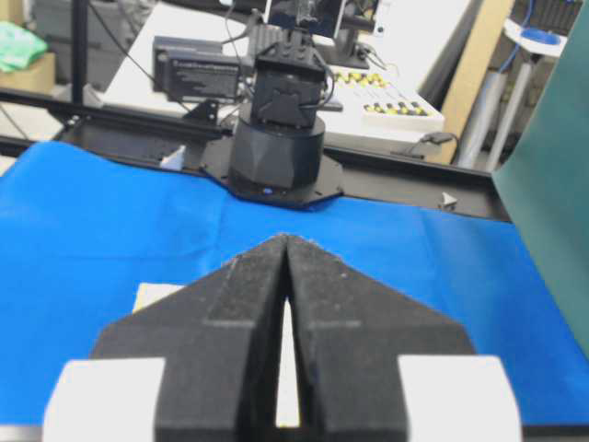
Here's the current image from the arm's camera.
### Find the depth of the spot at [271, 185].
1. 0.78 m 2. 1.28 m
1

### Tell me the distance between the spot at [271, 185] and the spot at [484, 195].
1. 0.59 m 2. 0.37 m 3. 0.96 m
2

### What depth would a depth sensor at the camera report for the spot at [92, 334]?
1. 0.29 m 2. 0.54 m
2

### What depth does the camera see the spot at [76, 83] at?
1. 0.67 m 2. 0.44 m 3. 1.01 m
3

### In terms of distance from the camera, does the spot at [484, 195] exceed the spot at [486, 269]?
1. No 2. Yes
2

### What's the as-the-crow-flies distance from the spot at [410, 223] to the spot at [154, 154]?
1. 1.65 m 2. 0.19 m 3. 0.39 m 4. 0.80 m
3

